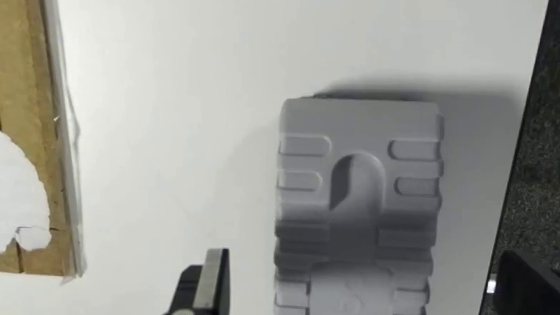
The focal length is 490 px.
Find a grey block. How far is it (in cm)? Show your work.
Location: (356, 230)
Opposite edges: (276, 237), (434, 244)
Size in the image = √((434 − 276)² + (244 − 237)²) = 158 px
True size ≈ 5.2 cm
Depth = focal length × true size ÷ size in the image = 490 × 5.2 ÷ 158 = 16.1 cm
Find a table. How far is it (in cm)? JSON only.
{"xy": [167, 166], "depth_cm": 21.9}
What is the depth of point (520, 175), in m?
0.94
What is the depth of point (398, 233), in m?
0.16
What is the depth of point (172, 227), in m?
0.23
